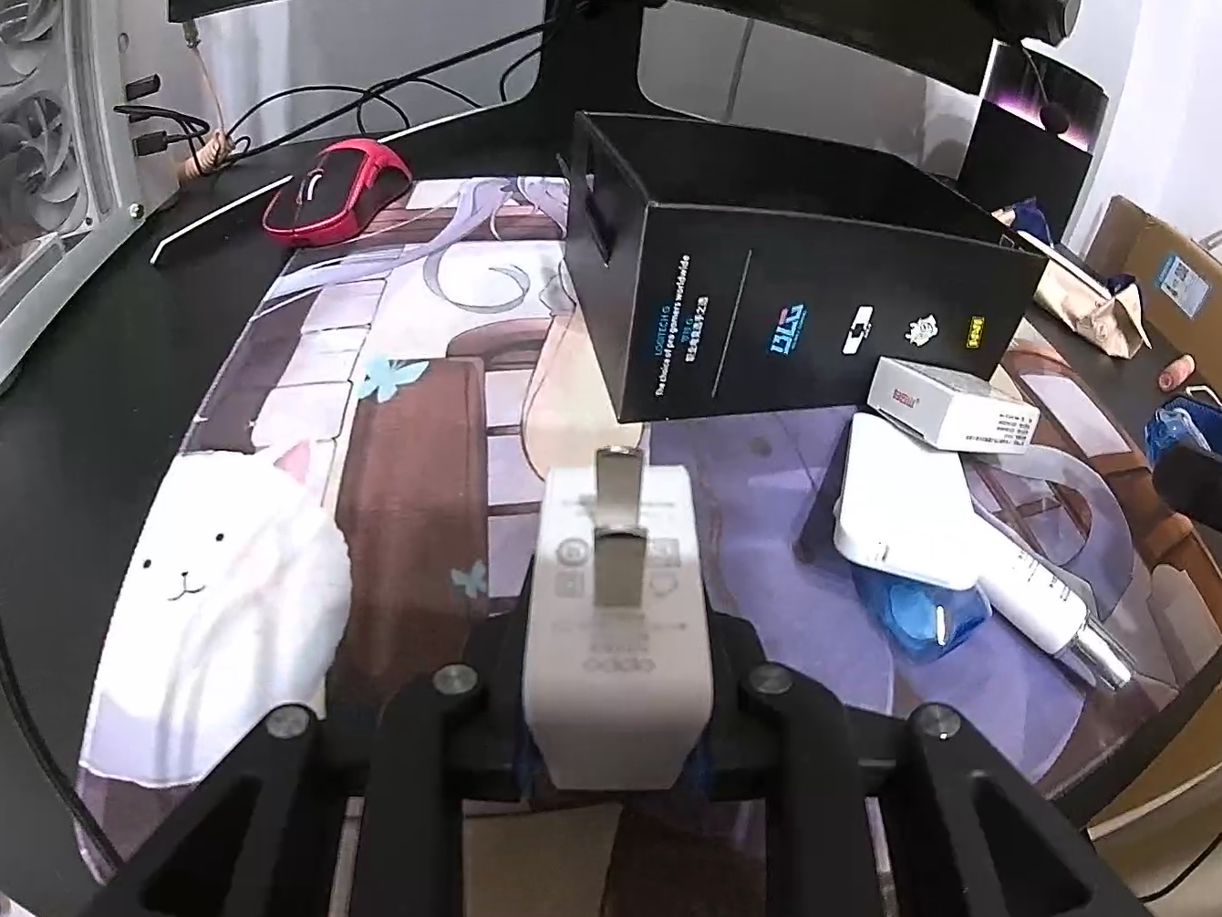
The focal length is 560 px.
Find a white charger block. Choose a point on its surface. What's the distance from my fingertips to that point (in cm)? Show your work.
Where the fingertips would meet: pixel (613, 573), depth: about 13.1 cm
White charger block: pixel (616, 682), depth: about 7.3 cm
Ahead = object depth - fingertip depth = 7.3 - 13.1 = -5.8 cm
Right of the fingertips: about 0.1 cm
Down from the fingertips: about 0.1 cm
Straight-line distance = sqrt(ahead^2 + right^2 + down^2) = sqrt((-5.8)^2 + 0.1^2 + 0.1^2) = 5.8 cm
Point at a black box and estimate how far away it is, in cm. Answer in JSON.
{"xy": [747, 271], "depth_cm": 14.7}
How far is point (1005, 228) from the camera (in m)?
0.19
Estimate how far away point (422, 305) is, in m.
0.22
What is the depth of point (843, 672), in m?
0.12
